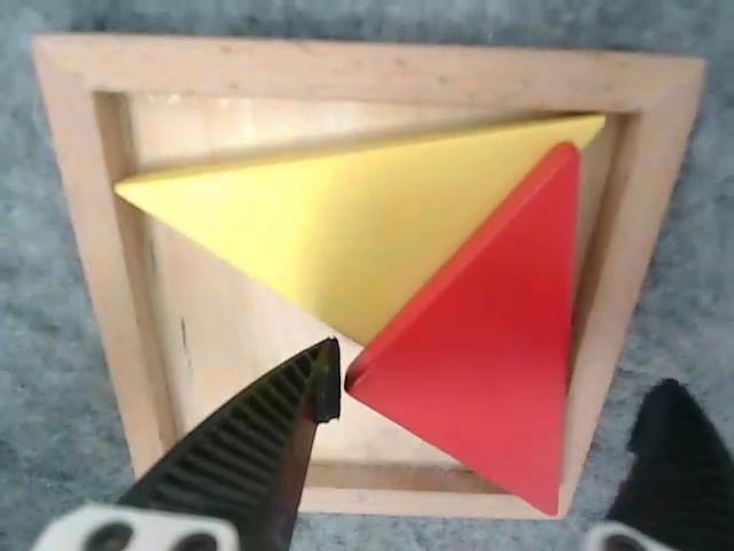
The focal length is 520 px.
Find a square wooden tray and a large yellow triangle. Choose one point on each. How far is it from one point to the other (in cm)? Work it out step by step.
Square wooden tray: at (367, 69), depth ≈ 9.7 cm
Large yellow triangle: at (334, 230), depth ≈ 11.1 cm
Gap across the image ≈ 3.0 cm
Depth gap = 11.1 - 9.7 = 1.4 cm
Straight-line distance = √(gap across the image² + depth gap²) = √(3.0² + 1.4²) = 3.3 cm
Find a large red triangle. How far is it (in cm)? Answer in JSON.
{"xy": [493, 344], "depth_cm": 11.4}
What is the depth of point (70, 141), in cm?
10.6
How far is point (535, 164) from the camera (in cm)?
10.3
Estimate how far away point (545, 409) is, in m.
0.124
